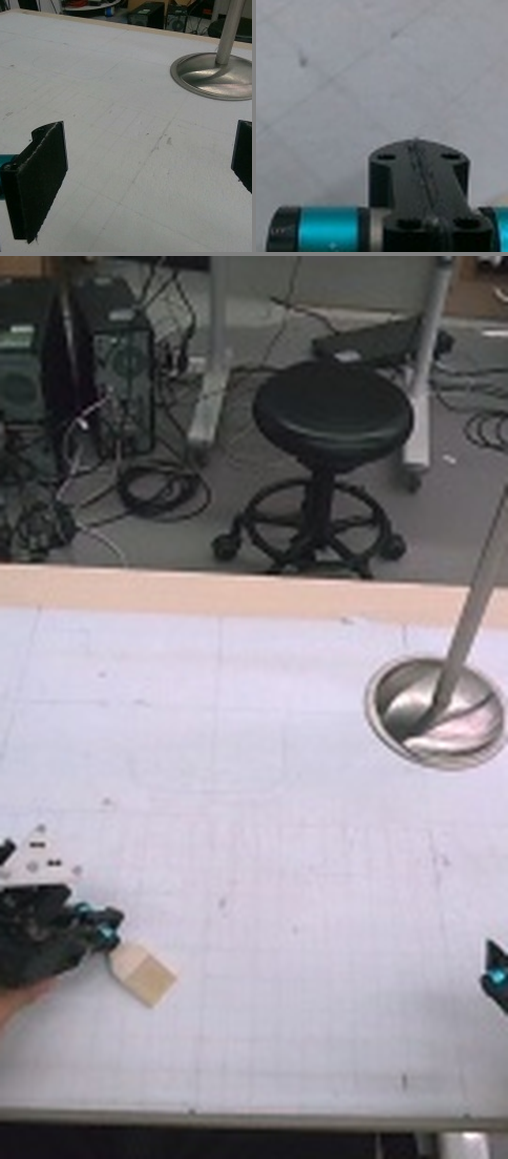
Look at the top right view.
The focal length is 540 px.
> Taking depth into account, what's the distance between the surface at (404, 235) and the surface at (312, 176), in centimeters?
approx. 4.9 centimeters
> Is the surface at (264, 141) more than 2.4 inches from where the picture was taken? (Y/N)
Y
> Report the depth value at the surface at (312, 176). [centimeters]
approx. 11.9 centimeters
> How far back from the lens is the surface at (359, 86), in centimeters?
approx. 13.2 centimeters
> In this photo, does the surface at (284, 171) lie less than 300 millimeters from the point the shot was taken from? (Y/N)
Y
